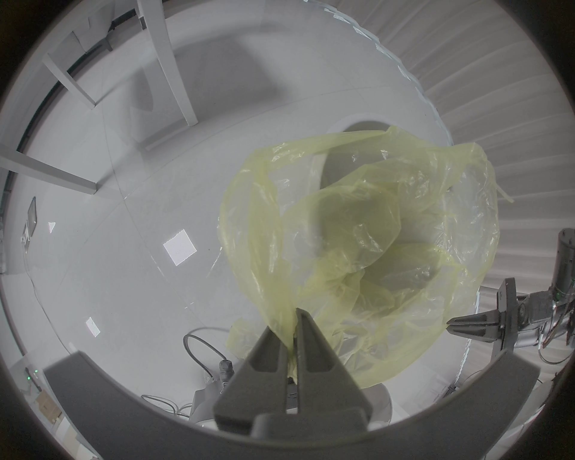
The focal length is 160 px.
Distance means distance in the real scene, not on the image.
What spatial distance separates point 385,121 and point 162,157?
430 mm

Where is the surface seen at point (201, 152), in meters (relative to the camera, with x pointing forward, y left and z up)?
(0.307, 0.197, 0.179)

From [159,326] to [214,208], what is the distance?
1.063 ft

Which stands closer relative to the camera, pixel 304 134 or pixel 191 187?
pixel 191 187

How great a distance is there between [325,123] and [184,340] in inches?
27.11

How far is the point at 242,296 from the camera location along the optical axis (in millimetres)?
327

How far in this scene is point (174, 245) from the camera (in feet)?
0.961

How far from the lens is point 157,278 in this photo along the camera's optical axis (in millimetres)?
281

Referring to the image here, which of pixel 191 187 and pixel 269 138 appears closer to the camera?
pixel 191 187

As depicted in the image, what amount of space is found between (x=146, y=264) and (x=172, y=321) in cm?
14.6

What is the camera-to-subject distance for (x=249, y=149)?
334 mm

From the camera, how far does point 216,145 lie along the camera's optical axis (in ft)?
1.032

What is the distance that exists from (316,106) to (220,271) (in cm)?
51.4

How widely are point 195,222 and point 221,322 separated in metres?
0.235

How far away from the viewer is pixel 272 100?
13.66 inches

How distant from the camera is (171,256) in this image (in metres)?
0.291

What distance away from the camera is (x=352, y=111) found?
0.410m

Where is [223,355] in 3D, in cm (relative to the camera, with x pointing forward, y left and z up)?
(31.2, 16.0, -31.6)

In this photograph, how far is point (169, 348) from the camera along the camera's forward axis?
0.277m

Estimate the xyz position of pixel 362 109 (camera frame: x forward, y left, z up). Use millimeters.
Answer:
(420, -261, 421)
